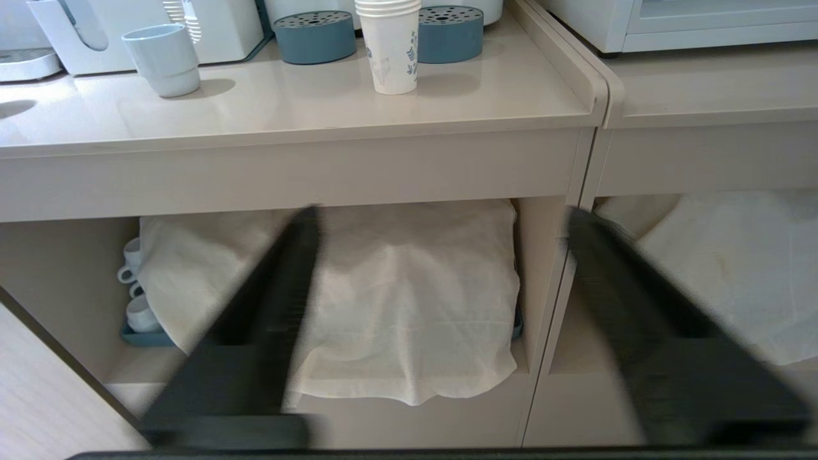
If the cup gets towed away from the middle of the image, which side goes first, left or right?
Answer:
left
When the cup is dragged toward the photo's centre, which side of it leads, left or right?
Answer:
right
